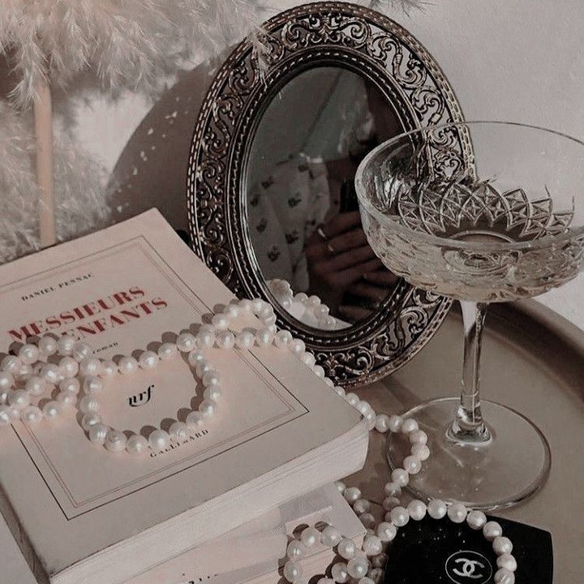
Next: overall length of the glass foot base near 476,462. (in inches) 2.5
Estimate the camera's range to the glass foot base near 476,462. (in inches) 21.9
